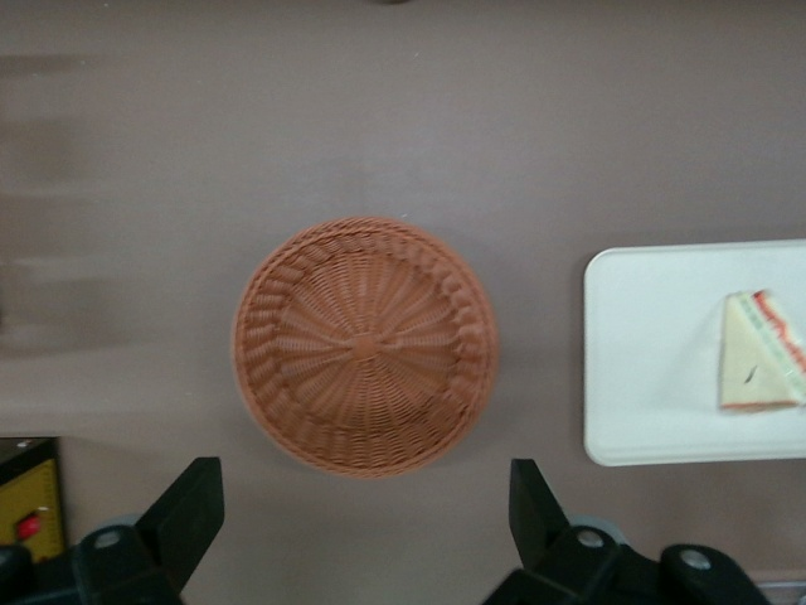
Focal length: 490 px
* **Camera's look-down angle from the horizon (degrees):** 85 degrees
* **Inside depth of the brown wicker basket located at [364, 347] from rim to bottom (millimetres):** 47 millimeters
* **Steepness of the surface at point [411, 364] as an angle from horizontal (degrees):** 1 degree
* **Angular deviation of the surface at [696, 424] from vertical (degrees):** 90 degrees
